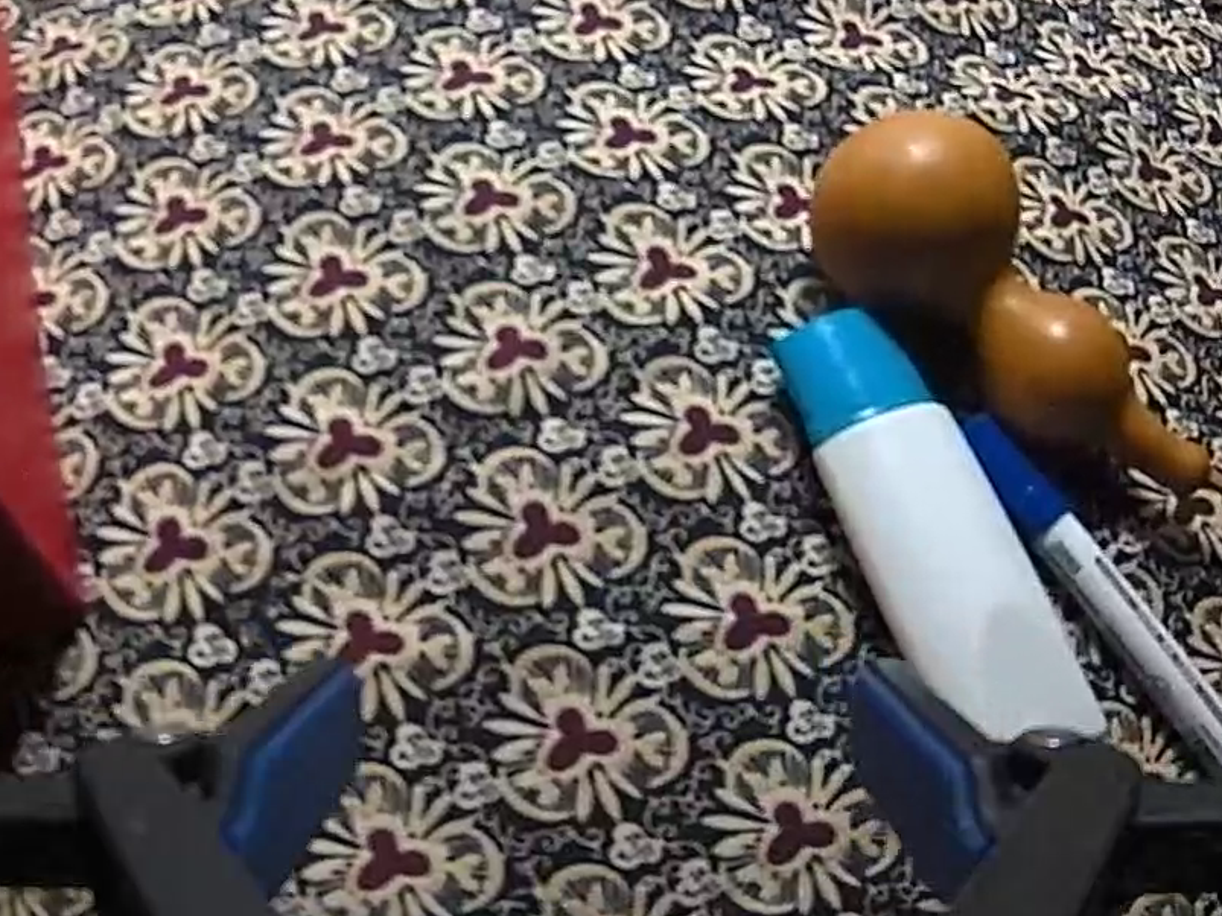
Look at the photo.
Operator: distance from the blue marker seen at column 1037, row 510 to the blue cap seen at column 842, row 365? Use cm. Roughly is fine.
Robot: 6cm
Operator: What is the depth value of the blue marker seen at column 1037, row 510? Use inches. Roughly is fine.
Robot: 11in
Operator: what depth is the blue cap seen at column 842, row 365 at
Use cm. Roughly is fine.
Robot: 27cm
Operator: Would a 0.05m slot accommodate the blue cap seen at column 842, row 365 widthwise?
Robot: Yes
